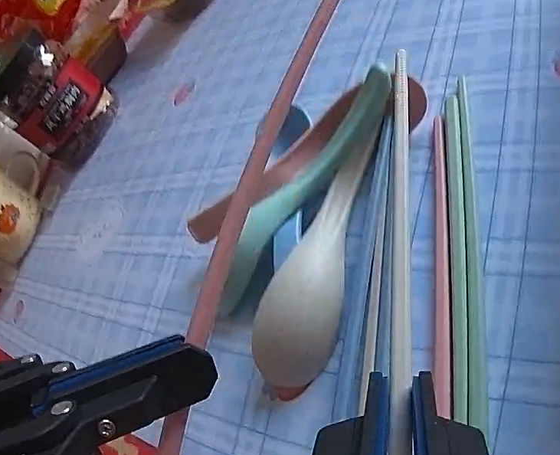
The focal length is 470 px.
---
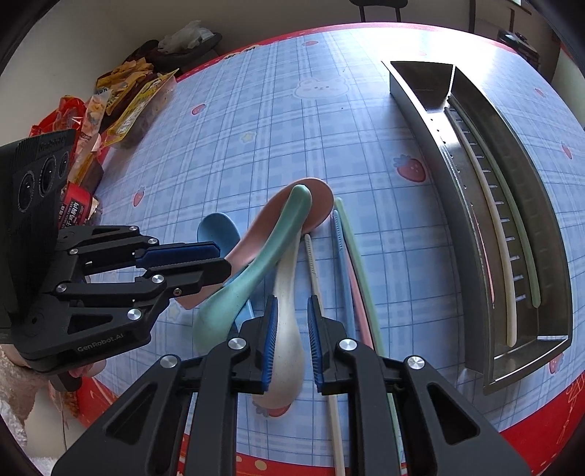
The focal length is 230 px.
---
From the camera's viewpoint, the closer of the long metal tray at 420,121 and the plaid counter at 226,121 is the long metal tray.
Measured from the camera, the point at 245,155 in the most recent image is 8.3 inches away.
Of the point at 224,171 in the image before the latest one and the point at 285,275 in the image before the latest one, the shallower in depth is the point at 285,275 in the image before the latest one.
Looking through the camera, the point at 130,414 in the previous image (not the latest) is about 4.7 inches away.
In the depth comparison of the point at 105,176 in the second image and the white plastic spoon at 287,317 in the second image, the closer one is the white plastic spoon at 287,317 in the second image.
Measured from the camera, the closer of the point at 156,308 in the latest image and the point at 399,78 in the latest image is the point at 156,308 in the latest image.
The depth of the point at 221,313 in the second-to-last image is 9.6 inches.
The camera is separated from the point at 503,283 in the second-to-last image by 6.7 inches.
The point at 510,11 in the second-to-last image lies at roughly 9.4 inches from the camera.
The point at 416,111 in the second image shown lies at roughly 5.4 inches from the camera.
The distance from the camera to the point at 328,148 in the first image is 9.2 inches.
